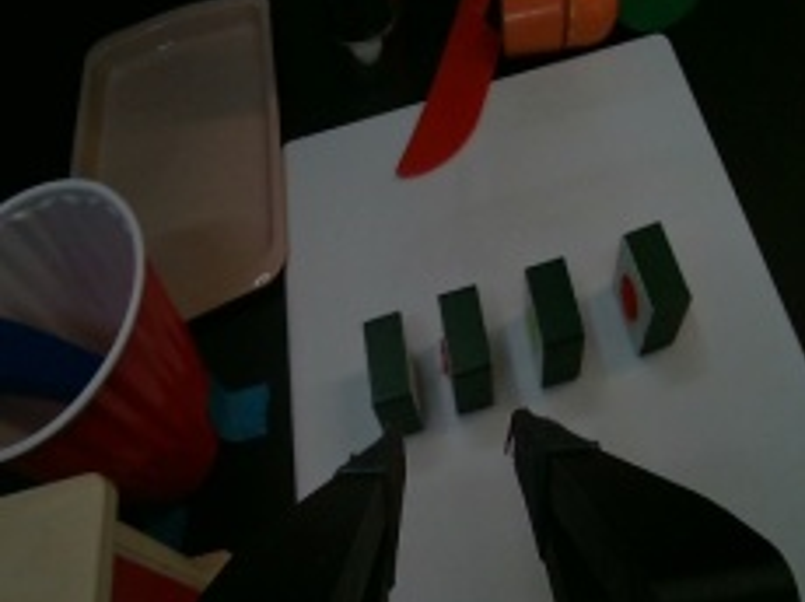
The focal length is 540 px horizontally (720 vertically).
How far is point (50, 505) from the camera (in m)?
0.156
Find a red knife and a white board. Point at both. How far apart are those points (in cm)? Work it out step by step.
Red knife: at (456, 99), depth ≈ 31.2 cm
White board: at (568, 159), depth ≈ 28.8 cm
Difference across the image ≈ 6.8 cm
Depth difference = 31.2 - 28.8 = 2.4 cm
Total distance = √(difference across the image² + depth difference²) = √(6.8² + 2.4²) = 7.2 cm
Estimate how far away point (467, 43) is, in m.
0.328
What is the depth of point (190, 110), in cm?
34.1
